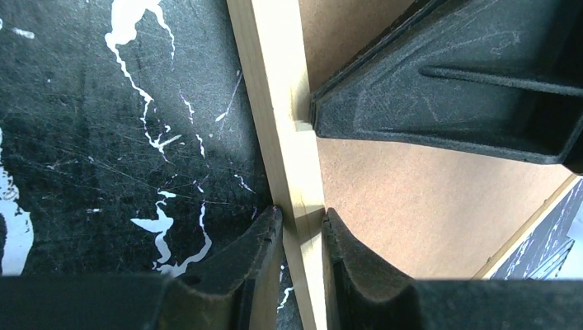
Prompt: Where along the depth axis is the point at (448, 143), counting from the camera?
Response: Approximately 11.3 cm.

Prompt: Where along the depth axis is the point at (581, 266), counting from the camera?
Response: Approximately 67.3 cm.

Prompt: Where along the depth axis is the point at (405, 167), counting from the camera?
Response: Approximately 18.3 cm.

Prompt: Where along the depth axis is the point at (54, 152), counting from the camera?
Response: Approximately 9.4 cm.

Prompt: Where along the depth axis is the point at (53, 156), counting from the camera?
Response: Approximately 9.4 cm.

